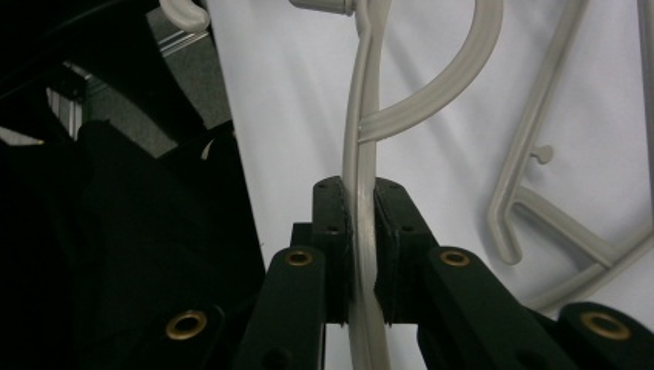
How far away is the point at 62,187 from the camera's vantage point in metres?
0.286

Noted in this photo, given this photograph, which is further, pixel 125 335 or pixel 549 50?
pixel 125 335

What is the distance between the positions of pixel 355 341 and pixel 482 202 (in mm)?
132

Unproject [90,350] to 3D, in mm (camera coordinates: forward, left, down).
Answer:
(229, 163, 115)

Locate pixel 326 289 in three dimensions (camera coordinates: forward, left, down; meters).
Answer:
(0.070, 0.000, 0.022)

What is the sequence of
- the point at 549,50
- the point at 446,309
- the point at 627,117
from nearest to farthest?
the point at 446,309
the point at 627,117
the point at 549,50

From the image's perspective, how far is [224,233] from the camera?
10.50 inches

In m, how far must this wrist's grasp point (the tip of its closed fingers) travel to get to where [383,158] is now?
0.103

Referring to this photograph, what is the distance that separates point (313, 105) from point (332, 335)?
0.148m

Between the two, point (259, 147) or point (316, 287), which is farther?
point (259, 147)

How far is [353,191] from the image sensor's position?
0.295 ft

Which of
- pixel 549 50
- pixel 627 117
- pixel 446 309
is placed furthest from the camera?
pixel 549 50

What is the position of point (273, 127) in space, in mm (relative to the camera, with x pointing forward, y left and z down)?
(239, 37, -41)

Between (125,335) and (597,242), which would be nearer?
(597,242)

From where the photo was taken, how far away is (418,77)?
222 millimetres

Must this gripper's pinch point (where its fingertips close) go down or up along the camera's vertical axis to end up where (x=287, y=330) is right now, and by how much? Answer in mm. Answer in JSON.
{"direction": "down", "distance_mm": 16}

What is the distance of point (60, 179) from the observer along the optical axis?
291 millimetres

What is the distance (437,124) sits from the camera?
208 millimetres

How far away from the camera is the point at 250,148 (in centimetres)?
23.8

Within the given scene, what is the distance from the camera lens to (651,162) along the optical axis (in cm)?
17.1

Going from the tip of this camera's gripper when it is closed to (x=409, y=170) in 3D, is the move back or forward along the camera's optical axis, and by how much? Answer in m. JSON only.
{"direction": "forward", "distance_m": 0.090}

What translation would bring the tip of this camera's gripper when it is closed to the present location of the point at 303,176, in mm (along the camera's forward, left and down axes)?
(108, 24, -12)

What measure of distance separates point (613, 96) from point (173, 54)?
1.626 meters

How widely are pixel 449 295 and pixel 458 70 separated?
6.0cm

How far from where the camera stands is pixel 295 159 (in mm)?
226

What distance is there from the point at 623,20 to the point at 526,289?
17.1 centimetres

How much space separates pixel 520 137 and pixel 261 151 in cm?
16.3
